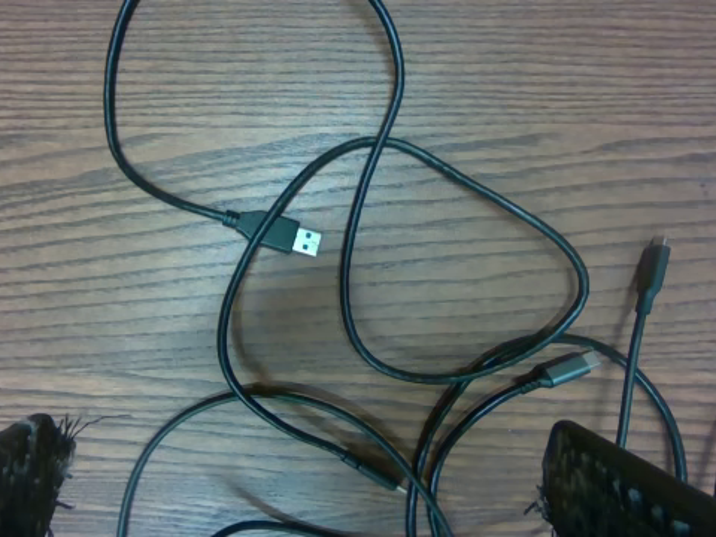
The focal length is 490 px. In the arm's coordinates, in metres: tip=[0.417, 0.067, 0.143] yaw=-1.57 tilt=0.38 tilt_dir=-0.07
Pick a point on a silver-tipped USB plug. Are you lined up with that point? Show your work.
Silver-tipped USB plug: at (288, 236)
Where the gripper would land: (305, 321)
Gap right in the image ~ -0.008 m
Gap up in the image ~ 0.042 m
Image right, in the arm's axes = (cos(yaw), sin(yaw)) = (cos(-1.57), sin(-1.57)) = (0.001, -1.000)
Image up, in the arm's axes = (-sin(yaw), cos(yaw)) = (1.000, 0.001)
Move = gap right * image right + gap up * image up = -0.008 * (0.001, -1.000) + 0.042 * (1.000, 0.001) = (0.042, 0.008) m
Goal = tip + move = (0.417, 0.067) + (0.042, 0.008) = (0.459, 0.075) m
Distance to move = sqrt(0.042**2 + 0.008**2) = 0.043 m
Lined up (within 0.02 m)? 0.043 >= 0.02, so no
